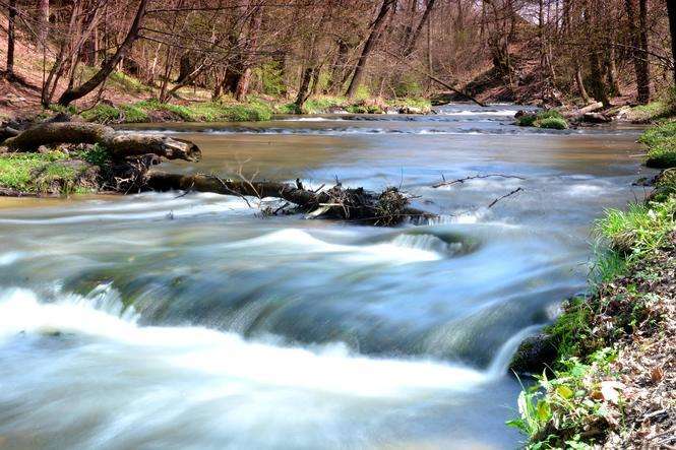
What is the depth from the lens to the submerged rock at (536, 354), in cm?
460.9
